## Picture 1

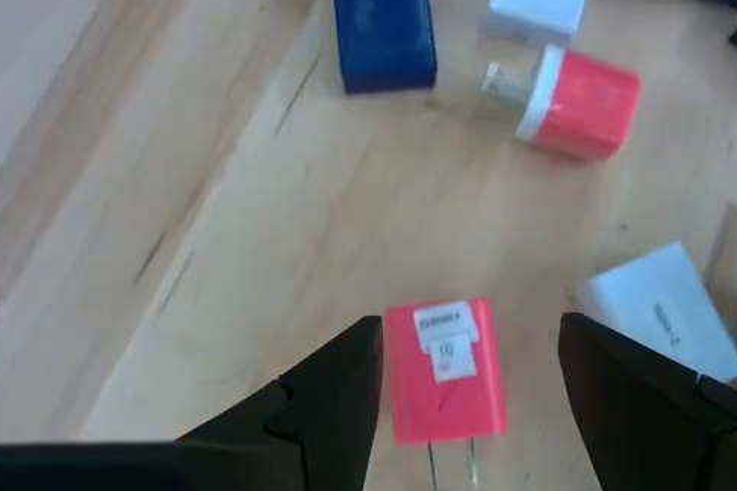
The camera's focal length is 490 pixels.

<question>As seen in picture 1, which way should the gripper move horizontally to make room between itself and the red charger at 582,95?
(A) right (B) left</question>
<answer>B</answer>
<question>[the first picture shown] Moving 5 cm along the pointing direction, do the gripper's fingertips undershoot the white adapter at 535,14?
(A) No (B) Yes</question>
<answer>B</answer>
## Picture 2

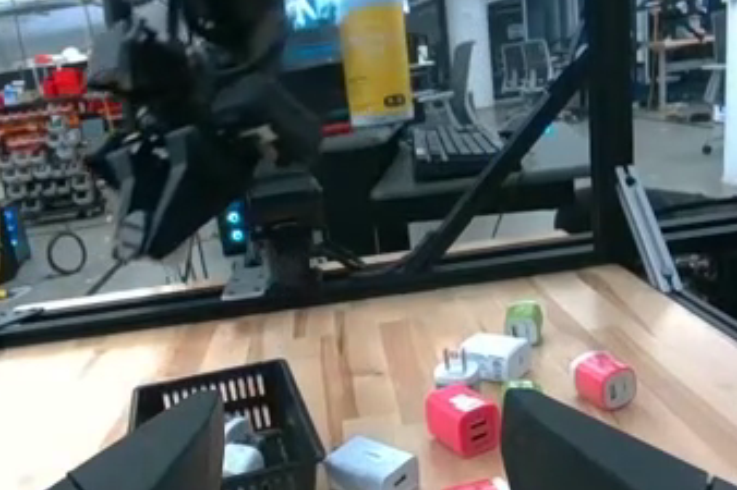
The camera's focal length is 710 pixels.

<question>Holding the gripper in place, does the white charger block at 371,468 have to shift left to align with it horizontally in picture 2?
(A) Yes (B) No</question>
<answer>A</answer>
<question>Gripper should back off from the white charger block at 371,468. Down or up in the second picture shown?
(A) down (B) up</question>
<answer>B</answer>
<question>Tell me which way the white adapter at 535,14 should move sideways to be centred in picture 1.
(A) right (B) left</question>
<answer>B</answer>
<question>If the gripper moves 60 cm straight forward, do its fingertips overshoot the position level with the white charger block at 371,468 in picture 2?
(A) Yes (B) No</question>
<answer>A</answer>
